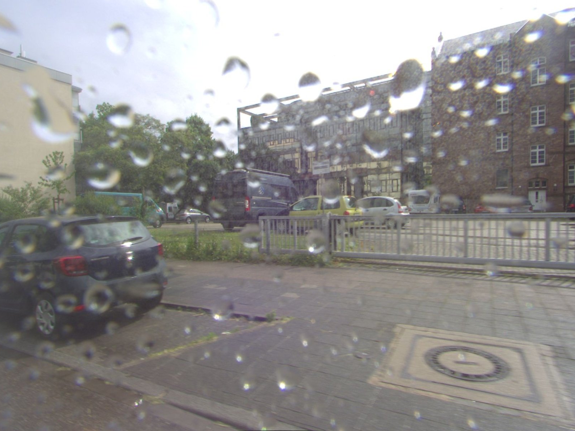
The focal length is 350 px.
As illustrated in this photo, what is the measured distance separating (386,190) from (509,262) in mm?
38446

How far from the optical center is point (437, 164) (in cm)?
4139

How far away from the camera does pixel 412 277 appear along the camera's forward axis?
6.85 m

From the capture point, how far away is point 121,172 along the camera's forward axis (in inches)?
499

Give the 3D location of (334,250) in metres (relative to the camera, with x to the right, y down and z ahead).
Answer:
(1.18, 0.87, 9.04)

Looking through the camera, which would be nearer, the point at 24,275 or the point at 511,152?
the point at 24,275

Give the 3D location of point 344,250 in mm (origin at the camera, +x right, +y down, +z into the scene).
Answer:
(1416, 842, 8760)

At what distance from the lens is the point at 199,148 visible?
1963 inches

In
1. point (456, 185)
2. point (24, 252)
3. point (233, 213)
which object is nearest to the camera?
point (24, 252)

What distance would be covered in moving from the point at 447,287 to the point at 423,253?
324cm

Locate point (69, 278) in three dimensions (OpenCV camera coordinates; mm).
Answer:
(-2627, 726, 4162)

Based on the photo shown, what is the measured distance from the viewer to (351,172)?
4675 centimetres

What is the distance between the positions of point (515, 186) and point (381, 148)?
48.9ft

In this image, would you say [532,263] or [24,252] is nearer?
[24,252]

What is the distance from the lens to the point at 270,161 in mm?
53625

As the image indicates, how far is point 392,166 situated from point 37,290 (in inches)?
1707

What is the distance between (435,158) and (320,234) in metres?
36.9

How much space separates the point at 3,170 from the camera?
3222cm

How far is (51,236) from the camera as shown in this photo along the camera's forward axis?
172 inches

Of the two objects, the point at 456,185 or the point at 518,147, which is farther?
the point at 456,185

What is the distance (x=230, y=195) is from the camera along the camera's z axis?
49.0 feet

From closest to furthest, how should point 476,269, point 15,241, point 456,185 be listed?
point 15,241
point 476,269
point 456,185

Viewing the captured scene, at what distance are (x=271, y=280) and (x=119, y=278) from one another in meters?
3.02
